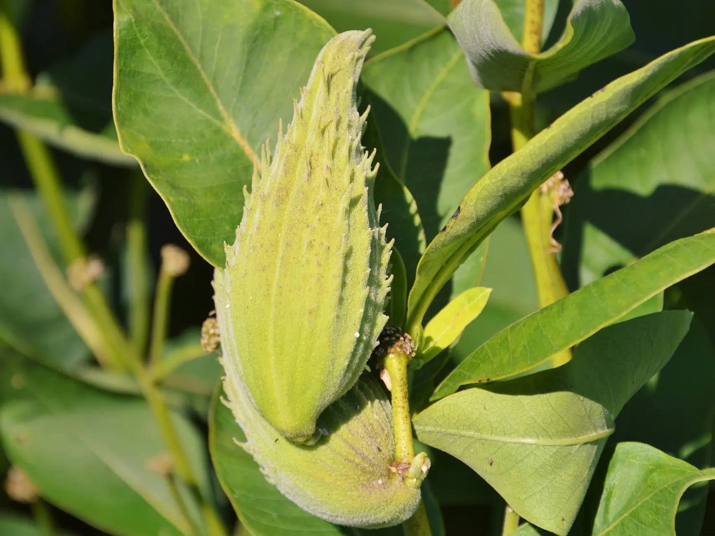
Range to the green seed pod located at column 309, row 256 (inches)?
approx. 10.3 inches
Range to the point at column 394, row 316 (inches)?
approx. 11.8 inches
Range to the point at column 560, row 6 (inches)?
approx. 13.9 inches
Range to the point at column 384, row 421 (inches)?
approx. 11.1 inches
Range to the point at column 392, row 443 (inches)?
approx. 11.0 inches
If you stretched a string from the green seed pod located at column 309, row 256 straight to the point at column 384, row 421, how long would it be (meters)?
approx. 0.046 meters
